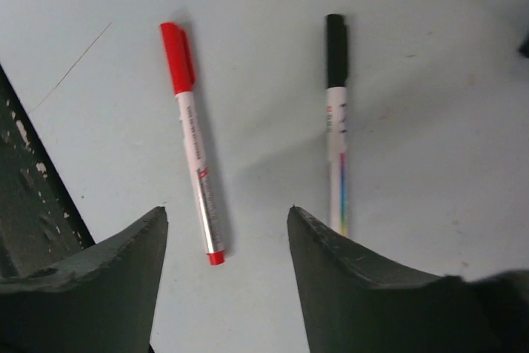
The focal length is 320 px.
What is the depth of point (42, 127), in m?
0.19
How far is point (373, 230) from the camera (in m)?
0.19
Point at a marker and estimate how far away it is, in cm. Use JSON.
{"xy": [174, 35], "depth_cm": 18.3}
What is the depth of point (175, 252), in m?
0.19
